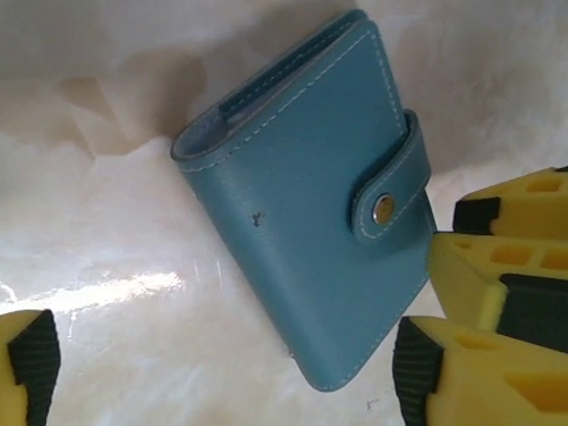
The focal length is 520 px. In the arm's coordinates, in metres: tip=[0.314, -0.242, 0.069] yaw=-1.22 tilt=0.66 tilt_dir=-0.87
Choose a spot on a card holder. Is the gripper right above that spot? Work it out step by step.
Card holder: pixel (305, 167)
Spot straight below the gripper: (106, 239)
Error right in the picture ≈ 0.051 m
Error up in the picture ≈ 0.015 m
Picture right, in the arm's axes = (cos(yaw), sin(yaw)) = (cos(-1.22), sin(-1.22)) = (0.344, -0.939)
Picture up, in the arm's axes = (-sin(yaw), cos(yaw)) = (0.939, 0.344)
Move = error right × picture right + error up × picture up = 0.051 × (0.344, -0.939) + 0.015 × (0.939, 0.344) = (0.032, -0.043) m
Target = tip + move = (0.314, -0.242) + (0.032, -0.043) = (0.346, -0.285) m
Distance to move = √(0.032² + (-0.043)²) = 0.054 m
Lined up (within 0.02 m)? 0.054 ≥ 0.02, so no
